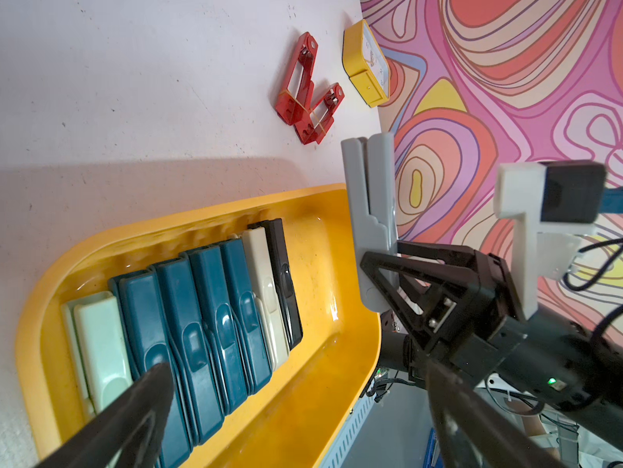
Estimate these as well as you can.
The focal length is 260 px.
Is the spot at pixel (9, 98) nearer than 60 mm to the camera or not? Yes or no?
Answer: no
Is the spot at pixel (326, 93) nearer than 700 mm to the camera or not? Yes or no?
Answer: yes
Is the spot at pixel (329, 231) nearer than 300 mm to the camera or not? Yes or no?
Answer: no
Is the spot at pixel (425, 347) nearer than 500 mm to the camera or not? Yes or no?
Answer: yes
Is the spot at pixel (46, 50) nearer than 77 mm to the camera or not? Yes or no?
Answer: no
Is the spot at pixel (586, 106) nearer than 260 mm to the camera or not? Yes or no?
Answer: no
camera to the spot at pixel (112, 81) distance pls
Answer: around 195 mm
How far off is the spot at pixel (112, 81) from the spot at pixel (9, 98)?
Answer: around 65 mm
